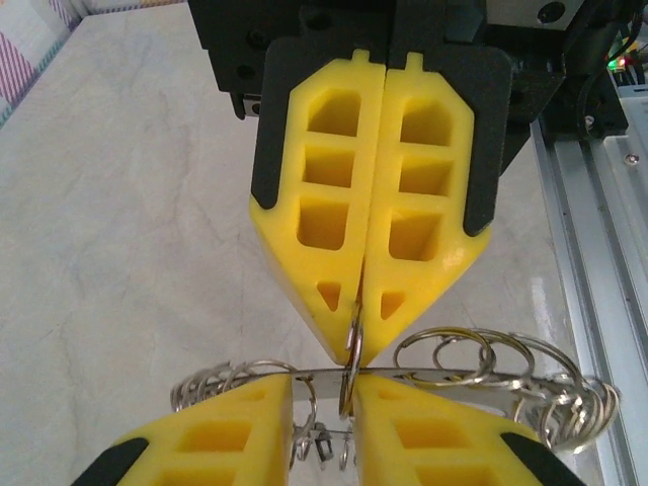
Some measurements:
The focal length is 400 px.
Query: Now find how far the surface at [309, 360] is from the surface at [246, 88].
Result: The distance is about 23.4 centimetres.
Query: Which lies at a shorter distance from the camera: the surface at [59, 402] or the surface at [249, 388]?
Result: Pretty sure it's the surface at [249, 388].
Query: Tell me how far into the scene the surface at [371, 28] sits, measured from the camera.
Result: That's 8.8 centimetres.
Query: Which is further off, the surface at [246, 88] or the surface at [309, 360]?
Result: The surface at [309, 360] is farther.
